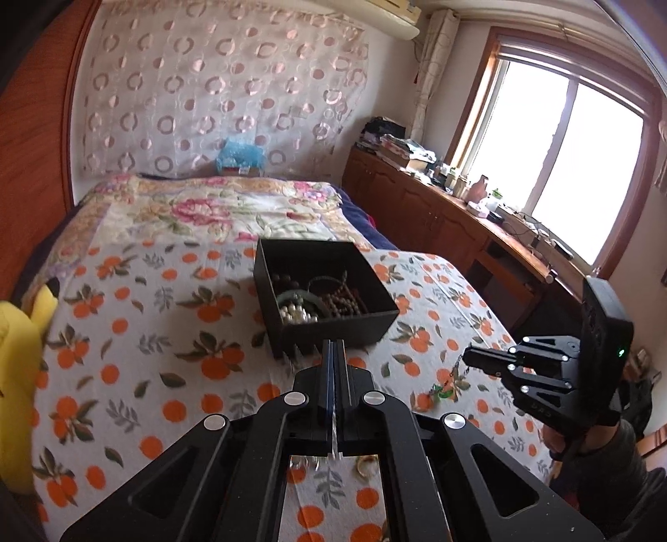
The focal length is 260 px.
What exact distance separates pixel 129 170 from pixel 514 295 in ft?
8.85

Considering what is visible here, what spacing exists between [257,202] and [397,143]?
116.9 centimetres

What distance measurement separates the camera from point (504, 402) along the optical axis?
0.885ft

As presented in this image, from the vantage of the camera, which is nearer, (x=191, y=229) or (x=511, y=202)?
(x=191, y=229)

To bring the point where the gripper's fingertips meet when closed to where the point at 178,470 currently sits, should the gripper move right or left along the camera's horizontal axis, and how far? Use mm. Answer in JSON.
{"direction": "left", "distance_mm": 41}

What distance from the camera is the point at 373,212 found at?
1.99m

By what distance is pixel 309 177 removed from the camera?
7.031 ft

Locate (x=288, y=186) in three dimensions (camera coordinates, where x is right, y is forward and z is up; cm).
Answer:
(-25.3, 137.6, 55.1)

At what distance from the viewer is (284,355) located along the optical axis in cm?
23.8

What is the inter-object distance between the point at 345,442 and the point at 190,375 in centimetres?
18.8

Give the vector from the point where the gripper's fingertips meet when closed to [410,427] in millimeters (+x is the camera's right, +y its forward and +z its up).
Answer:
(23, -68, -7)

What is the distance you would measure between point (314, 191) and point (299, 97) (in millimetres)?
975

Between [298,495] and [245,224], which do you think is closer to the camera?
[298,495]

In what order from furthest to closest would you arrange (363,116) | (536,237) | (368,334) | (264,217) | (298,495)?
(363,116)
(536,237)
(264,217)
(368,334)
(298,495)

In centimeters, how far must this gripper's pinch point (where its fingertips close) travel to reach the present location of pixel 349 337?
12.7

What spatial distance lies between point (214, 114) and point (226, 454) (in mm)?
2104

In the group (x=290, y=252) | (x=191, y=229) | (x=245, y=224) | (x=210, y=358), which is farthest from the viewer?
(x=245, y=224)

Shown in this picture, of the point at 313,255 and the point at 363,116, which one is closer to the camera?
the point at 313,255

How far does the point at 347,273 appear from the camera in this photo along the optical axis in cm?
34.3

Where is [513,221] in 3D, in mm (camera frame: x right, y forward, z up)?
(1177, 1339, 409)

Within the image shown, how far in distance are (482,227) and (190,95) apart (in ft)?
6.94

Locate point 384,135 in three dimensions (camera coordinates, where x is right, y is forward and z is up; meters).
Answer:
(0.409, 1.756, 1.172)

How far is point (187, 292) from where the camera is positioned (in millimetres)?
262

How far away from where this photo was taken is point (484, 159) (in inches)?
62.66

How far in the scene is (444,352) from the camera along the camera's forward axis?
1.031 ft

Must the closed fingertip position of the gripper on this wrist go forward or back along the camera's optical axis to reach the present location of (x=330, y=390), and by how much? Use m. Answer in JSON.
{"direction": "back", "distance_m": 0.045}

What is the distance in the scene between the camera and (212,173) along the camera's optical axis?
1.75 metres
